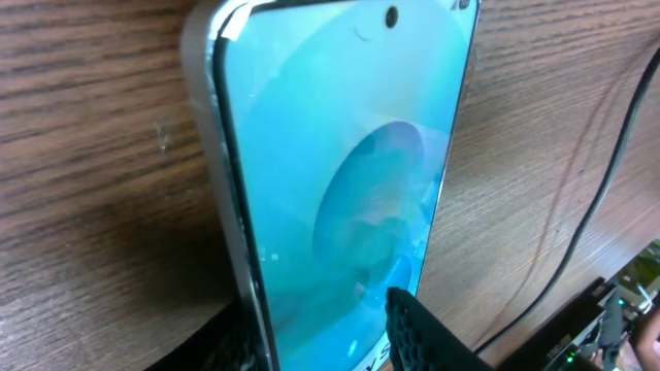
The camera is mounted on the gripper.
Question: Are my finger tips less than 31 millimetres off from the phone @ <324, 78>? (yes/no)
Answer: no

